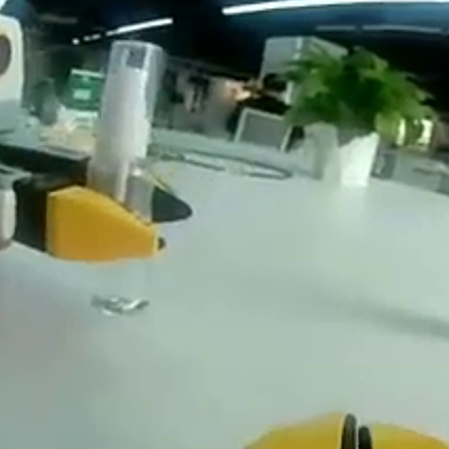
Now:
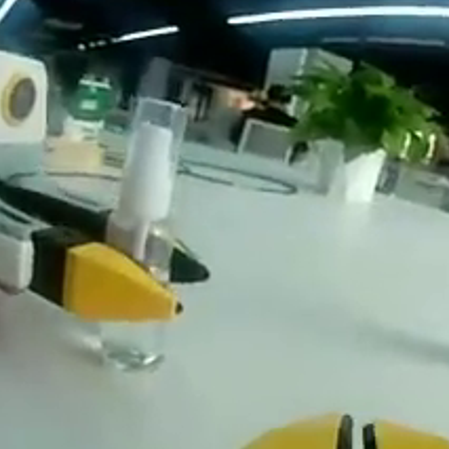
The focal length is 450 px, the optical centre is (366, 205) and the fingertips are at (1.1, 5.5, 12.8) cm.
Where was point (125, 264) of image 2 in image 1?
[106, 204]
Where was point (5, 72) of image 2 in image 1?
out of view
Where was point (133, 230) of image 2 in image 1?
[114, 174]
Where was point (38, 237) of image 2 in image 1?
[20, 185]
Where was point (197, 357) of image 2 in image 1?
[187, 327]
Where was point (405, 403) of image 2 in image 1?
[395, 379]
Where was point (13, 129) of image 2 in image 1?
out of view
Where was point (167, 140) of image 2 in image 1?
[143, 80]
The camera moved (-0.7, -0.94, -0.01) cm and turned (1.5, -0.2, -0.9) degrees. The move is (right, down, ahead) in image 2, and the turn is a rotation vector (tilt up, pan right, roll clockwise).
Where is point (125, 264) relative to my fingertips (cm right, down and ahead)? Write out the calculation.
Match in image 1: (106, 204)
Lens distortion: too large to triangulate
Depth ≈ 15.9 cm
Right of the camera ≈ -9.5 cm
Down from the camera ≈ 2.3 cm
Offset = (right, down, depth) - fingertips = (-9.5, 2.3, 15.9) - (1.1, 5.5, 12.8) = (-10.6, -3.2, 3.1) cm
Is that point where the fingertips would close? no
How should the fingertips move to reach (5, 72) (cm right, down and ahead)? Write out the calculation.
Match in image 1: out of view, so can't triangulate
Depth ≈ 16.0 cm
Right of the camera ≈ -17.7 cm
Down from the camera ≈ -6.5 cm
Offset = (right, down, depth) - fingertips = (-17.7, -6.5, 16.0) - (1.1, 5.5, 12.8) = (-18.8, -12.0, 3.2) cm
Is that point where the fingertips would close? no
